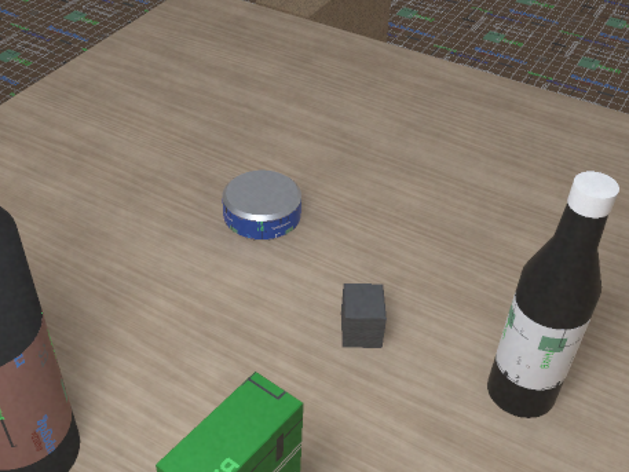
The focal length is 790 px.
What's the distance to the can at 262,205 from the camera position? Around 834 mm.
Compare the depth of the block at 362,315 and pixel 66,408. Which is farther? The block at 362,315.
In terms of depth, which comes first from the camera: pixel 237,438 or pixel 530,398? Pixel 237,438.
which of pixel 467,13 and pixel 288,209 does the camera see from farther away Pixel 467,13.
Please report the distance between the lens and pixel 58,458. Around 608 mm.
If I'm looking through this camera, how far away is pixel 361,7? Around 1863 mm.
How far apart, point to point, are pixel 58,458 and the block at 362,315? Around 285 mm.
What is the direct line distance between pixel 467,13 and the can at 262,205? Around 2023 mm.
